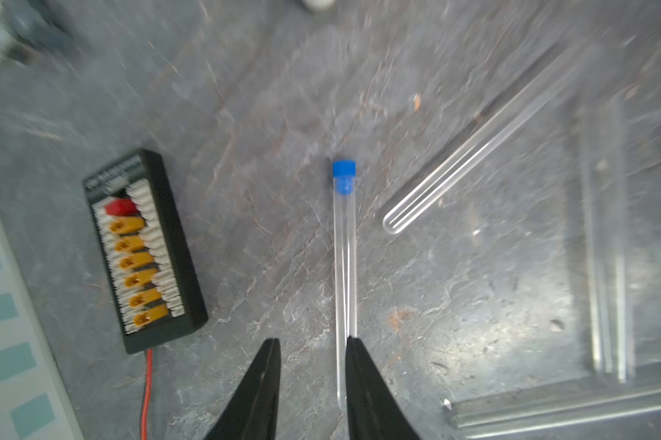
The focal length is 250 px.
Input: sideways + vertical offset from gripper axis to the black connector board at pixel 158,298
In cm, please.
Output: left: 11.8 cm, down: 5.3 cm
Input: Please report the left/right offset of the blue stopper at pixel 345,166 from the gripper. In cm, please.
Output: right: 2.3 cm
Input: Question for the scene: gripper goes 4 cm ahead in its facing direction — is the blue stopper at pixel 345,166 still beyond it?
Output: yes
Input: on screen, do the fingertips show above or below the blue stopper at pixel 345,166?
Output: below
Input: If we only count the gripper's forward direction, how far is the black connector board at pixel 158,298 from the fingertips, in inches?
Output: 3.2 in
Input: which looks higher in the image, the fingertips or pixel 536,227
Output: pixel 536,227
